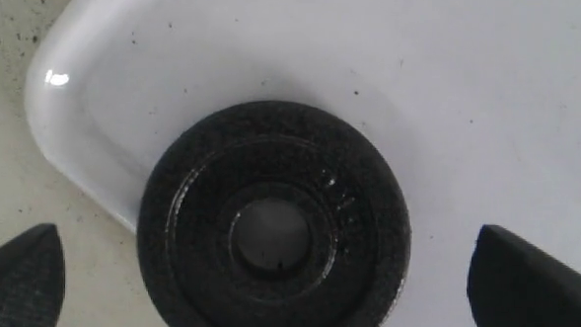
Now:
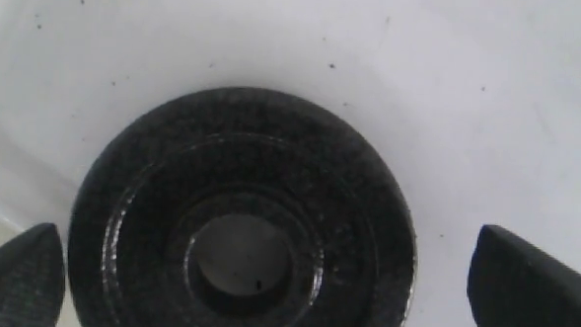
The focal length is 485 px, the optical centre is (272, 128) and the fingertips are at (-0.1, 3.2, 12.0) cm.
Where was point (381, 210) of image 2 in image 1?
[386, 206]
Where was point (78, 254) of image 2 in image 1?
[148, 218]
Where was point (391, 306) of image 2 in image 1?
[387, 284]
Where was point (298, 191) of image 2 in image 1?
[322, 186]
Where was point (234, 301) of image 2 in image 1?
[262, 271]
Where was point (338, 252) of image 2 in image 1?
[349, 238]
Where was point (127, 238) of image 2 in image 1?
[186, 210]
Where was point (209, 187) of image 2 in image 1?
[254, 176]
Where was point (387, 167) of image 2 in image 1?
[393, 174]
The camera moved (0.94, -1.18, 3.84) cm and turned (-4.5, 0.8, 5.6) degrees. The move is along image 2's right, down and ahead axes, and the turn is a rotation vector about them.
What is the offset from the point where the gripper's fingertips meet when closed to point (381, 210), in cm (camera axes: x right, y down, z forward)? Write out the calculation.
In image 1: (386, 206)
Lens distortion: small
With the camera's turn undone = (386, 206) rotated by (4.5, -0.8, -5.6) degrees = (383, 156)
Shift in y = 156 - 210 = -54 px
Pixels from centre = 156 - 128 = 28 px
Depth = (focal length * move down - pixels from centre * move ahead) / shift = (485 * (-1.18) - 28 * 3.84) / (-54) = (-572.3 - 107.52) / (-54) = -679.82 / (-54) = 12.6 cm
Right of the camera = (x - centre x) * depth / focal length = (381 - 272) * 12.6 / 485 = 2.8 cm
Down from the camera = (y - centre y) * depth / focal length = (210 - 128) * 12.6 / 485 = 2.1 cm
From the fingertips = (right, down, depth) - fingertips = (2.8, 2.1, 12.6) - (-0.1, 3.2, 12.0) = (2.9, -1.1, 0.6) cm
Between the fingers? maybe
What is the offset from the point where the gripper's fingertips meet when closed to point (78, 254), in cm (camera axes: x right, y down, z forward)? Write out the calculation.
In image 1: (148, 218)
Lens distortion: small
With the camera's turn undone = (148, 218) rotated by (4.5, -0.8, -5.6) degrees = (150, 191)
Shift in x = 150 - 78 = 72 px
Pixels from centre = 150 - 272 = -122 px
Depth = (focal length * move right - pixels from centre * move ahead) / shift = (485 * 0.94 - (-122) * 3.84) / 72 = (455.9 - (-468.48)) / 72 = 924.38 / 72 = 12.8 cm
Right of the camera = (x - centre x) * depth / focal length = (78 - 272) * 12.8 / 485 = -5.1 cm
Down from the camera = (y - centre y) * depth / focal length = (254 - 128) * 12.8 / 485 = 3.3 cm
From the fingertips = (right, down, depth) - fingertips = (-5.1, 3.3, 12.8) - (-0.1, 3.2, 12.0) = (-5.0, 0.1, 0.8) cm
Between the fingers? no
